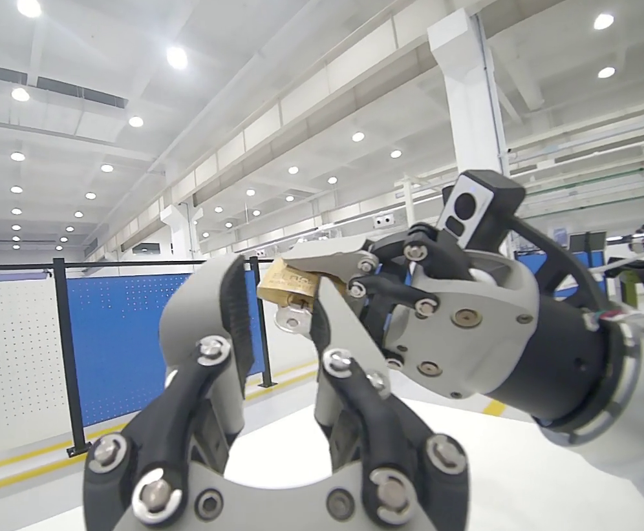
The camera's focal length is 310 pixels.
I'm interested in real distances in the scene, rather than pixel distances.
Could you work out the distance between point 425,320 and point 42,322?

213 cm

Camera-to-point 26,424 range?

138 cm

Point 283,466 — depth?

42 cm

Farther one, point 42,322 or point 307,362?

point 307,362

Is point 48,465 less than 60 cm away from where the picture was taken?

no

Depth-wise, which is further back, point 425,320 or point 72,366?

point 72,366

